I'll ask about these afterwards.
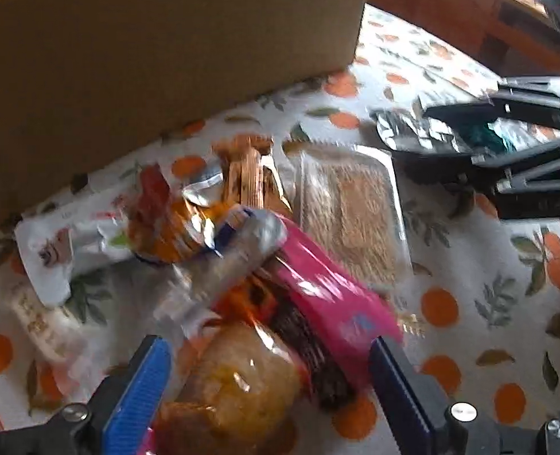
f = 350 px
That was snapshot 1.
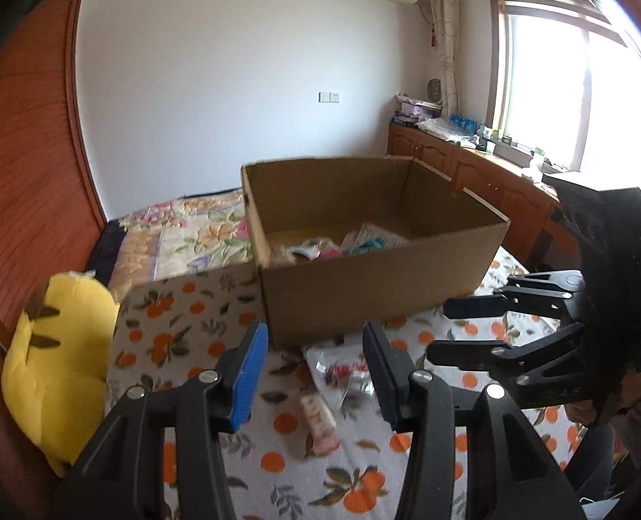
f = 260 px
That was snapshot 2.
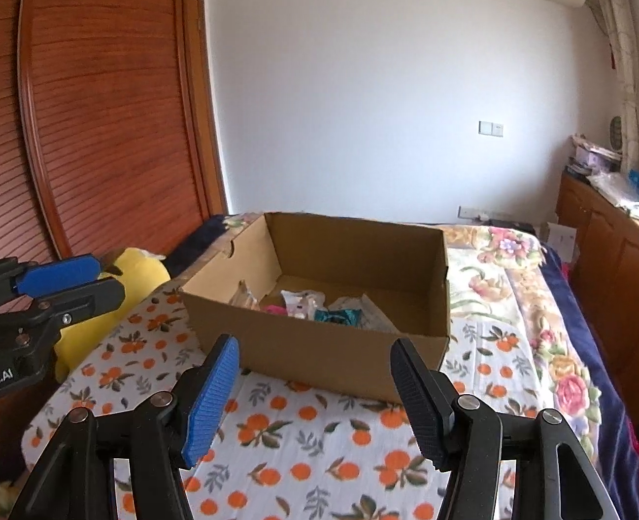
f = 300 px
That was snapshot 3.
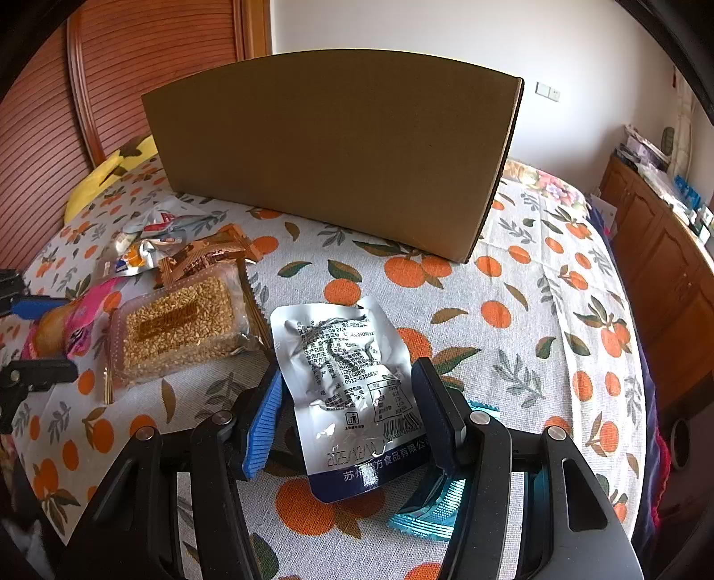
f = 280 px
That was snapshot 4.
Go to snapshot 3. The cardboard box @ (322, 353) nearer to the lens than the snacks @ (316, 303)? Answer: Yes.
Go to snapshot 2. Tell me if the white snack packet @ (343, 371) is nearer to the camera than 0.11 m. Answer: No.
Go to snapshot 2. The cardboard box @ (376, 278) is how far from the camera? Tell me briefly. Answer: Around 0.22 m.
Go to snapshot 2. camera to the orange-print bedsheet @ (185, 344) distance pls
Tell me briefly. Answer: 0.25 m from the camera.
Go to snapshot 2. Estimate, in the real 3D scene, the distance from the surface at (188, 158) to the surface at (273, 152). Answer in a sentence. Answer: It comes to 0.66 m.
